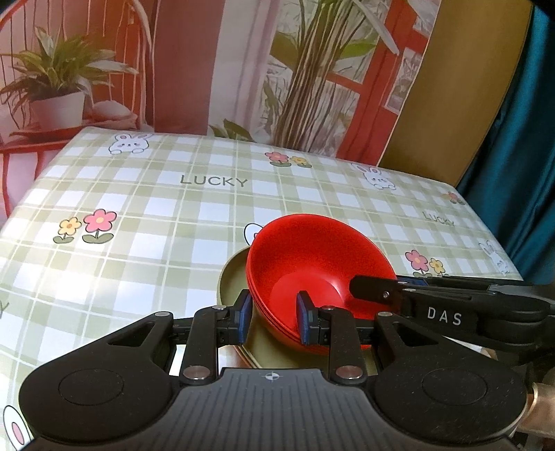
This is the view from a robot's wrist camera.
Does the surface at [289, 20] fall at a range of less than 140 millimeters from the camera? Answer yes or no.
No

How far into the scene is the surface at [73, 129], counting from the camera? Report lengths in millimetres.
Around 391 millimeters

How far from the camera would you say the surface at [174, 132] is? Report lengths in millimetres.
Around 471 millimeters

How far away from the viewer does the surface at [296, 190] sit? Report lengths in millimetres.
Around 372 millimeters

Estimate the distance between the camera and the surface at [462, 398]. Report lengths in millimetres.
Around 39 millimeters

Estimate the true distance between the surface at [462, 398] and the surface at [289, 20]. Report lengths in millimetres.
Around 484 millimeters

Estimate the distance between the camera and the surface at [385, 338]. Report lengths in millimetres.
Around 74 millimeters

